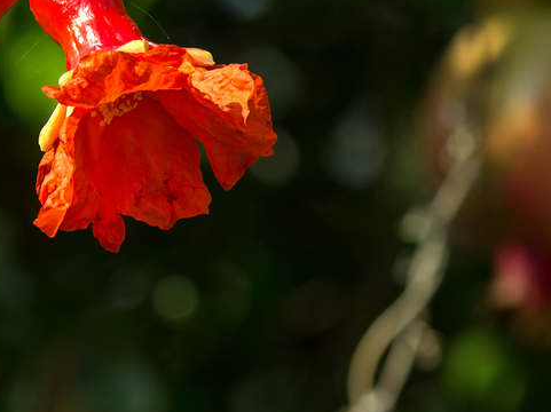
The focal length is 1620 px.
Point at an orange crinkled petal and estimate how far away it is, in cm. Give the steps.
Pixel: (119, 172)
Edge pixels: (39, 190), (197, 151)
Span in the image = √((197 - 39)² + (190 - 151)²) = 163 px
Physical span ≈ 2.6 cm
Depth = focal length · physical span / span in the image = 1620 · 2.6 / 163 = 25.8 cm
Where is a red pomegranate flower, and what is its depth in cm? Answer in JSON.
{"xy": [132, 111], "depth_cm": 26.7}
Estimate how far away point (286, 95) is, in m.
0.647
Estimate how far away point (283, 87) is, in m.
0.646
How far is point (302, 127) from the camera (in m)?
0.652
